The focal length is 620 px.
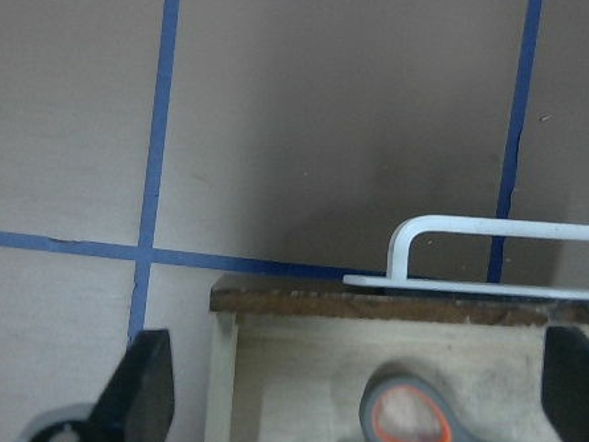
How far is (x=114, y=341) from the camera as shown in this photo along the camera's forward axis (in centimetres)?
43.2

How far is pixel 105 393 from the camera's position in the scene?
119mm

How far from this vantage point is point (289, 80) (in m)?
0.411

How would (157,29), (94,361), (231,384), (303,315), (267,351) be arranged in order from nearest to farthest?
(303,315) → (231,384) → (267,351) → (157,29) → (94,361)

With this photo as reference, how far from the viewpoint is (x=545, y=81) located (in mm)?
415

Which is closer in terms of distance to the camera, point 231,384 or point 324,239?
point 231,384

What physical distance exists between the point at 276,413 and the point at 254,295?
0.317 feet

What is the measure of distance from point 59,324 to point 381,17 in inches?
11.81

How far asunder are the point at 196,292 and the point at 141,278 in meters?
0.039

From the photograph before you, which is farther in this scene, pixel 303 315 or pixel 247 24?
pixel 247 24

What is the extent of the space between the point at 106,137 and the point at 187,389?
18.0 cm

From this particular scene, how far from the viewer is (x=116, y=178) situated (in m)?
0.417

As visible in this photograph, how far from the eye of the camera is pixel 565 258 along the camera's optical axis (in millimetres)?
433

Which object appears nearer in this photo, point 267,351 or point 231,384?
point 231,384

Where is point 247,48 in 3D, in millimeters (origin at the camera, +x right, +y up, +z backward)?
(-31, 115, -407)

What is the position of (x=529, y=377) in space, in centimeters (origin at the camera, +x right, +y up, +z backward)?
(12.4, -8.2, -32.9)

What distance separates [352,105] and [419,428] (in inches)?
8.13

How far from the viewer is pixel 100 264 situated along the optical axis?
1.394ft

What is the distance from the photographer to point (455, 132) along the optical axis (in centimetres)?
41.8

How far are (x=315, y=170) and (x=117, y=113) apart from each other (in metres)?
0.137

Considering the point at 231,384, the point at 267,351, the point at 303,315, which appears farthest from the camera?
the point at 267,351

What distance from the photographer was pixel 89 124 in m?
0.412

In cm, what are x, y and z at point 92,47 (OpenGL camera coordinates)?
(-13.3, 11.4, -40.5)
